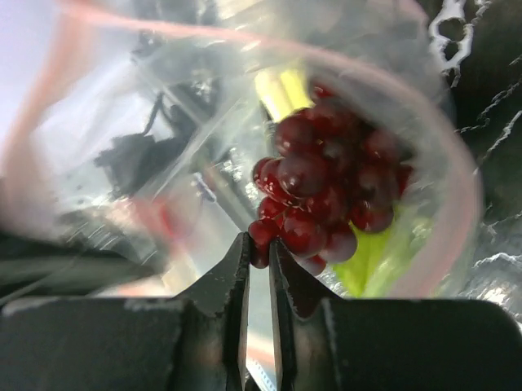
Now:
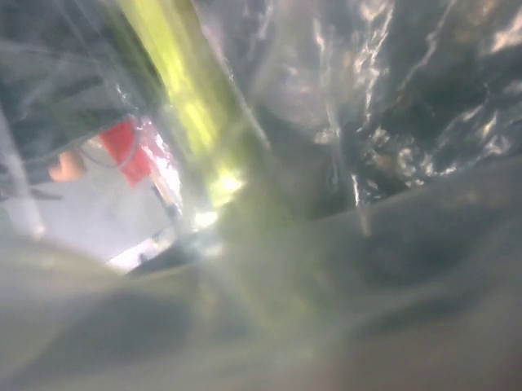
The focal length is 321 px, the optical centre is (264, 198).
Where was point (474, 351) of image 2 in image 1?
on the gripper
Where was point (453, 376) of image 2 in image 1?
on the gripper
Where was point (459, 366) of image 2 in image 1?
on the gripper
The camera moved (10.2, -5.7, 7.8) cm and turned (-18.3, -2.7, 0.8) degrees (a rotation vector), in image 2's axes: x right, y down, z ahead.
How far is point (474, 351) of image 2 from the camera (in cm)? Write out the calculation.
Same point in image 1: it moves with the camera, so can't triangulate
Depth by eye ≈ 5.0 cm
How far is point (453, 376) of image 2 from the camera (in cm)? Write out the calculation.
Same point in image 1: it moves with the camera, so can't triangulate
Depth by eye ≈ 5.5 cm
